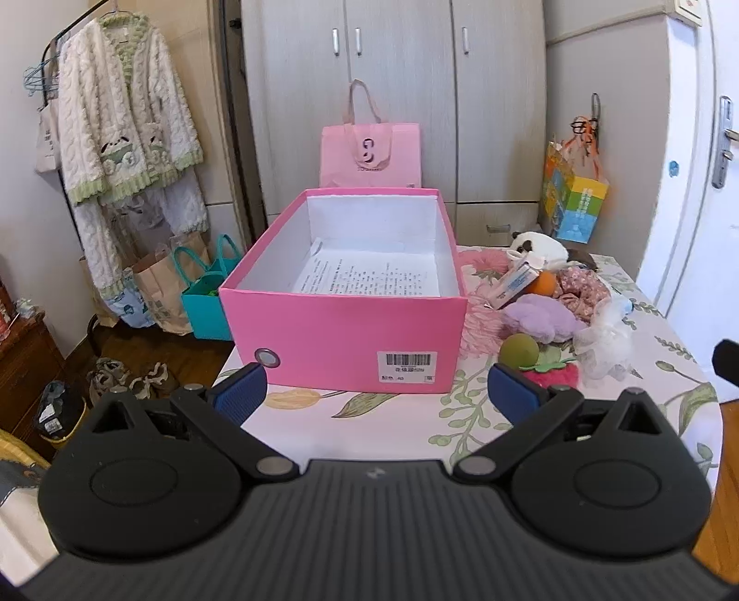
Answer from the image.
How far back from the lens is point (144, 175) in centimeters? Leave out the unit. 88.3
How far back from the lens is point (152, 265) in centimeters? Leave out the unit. 112.3
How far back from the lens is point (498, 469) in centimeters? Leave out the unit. 5.7
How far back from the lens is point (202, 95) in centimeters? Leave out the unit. 105.4
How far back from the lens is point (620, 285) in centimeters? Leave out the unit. 44.9
